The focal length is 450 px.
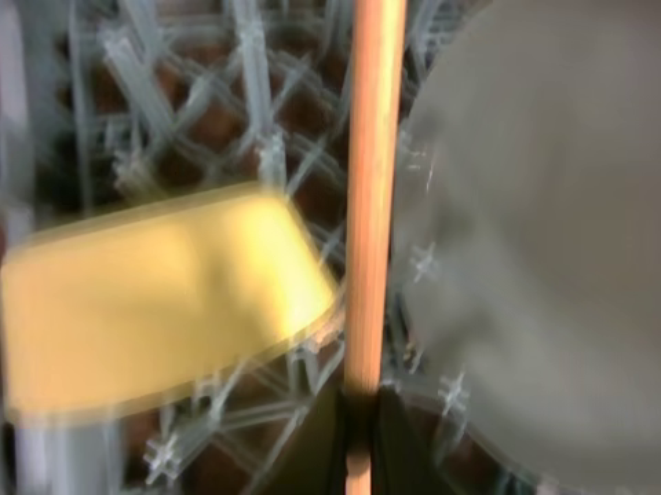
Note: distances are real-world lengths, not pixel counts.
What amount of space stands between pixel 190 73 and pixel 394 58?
9.23 inches

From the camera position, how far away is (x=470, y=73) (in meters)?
0.191

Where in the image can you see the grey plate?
(609, 234)

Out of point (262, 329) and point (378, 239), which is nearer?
point (378, 239)

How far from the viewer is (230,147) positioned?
26.3cm

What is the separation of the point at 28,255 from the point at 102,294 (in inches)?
1.00

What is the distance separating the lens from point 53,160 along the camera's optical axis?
23.9 centimetres

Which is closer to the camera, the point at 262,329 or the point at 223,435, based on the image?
the point at 262,329

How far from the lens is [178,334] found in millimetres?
128

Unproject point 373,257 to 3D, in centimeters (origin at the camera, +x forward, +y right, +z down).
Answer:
(7.2, 0.7, 0.2)

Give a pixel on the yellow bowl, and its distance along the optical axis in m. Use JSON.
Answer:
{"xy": [156, 316], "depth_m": 0.127}

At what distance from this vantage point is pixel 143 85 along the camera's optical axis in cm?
26.5

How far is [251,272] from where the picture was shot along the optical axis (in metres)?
0.137

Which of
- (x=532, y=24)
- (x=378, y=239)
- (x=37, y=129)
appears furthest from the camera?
(x=37, y=129)

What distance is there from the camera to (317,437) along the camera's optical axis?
7.0cm

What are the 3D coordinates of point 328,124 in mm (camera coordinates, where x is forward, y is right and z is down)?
(273, -1, -75)

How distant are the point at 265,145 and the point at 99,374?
6.73 inches

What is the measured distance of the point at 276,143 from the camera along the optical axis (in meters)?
0.267

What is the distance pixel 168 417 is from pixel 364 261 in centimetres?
20.0
